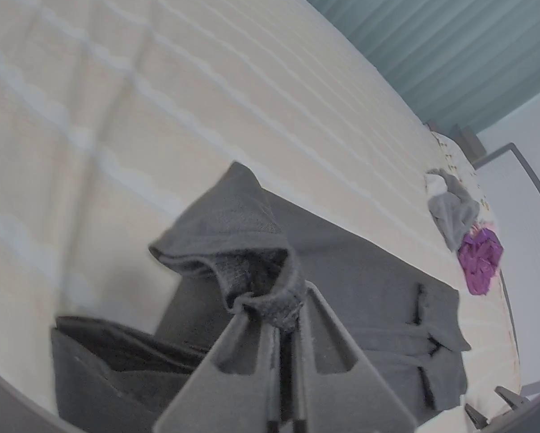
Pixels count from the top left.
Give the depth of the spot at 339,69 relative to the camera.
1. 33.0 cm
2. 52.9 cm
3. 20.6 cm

2. 52.9 cm

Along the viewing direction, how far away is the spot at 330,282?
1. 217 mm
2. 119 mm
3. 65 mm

1. 217 mm

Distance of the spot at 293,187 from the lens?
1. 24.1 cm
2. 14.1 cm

1. 24.1 cm

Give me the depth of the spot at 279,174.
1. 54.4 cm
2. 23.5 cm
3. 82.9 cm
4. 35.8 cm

2. 23.5 cm

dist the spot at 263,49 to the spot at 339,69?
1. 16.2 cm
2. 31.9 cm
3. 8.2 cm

2. 31.9 cm

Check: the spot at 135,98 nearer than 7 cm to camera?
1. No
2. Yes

1. No

